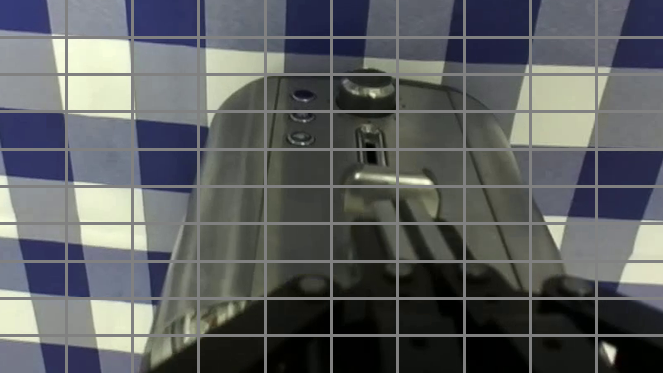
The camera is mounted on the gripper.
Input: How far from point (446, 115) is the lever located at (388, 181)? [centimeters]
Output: Best guess: 10.1 cm.
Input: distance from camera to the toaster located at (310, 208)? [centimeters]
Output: 20.9 cm or so.
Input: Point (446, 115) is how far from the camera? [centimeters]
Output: Point (446, 115) sits about 26.9 cm away.
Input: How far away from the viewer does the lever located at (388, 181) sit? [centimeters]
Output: About 17.8 cm.
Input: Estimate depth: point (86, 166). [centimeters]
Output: About 33.9 cm from the camera.
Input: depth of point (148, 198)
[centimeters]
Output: Around 34.9 cm.
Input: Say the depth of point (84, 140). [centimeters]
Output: Somewhere near 33.1 cm.
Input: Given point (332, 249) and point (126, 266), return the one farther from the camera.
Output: That's point (126, 266).
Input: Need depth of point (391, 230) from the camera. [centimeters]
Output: 15.2 cm from the camera.
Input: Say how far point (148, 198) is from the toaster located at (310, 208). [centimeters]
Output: approx 17.1 cm
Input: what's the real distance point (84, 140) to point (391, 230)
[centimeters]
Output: approx 23.8 cm
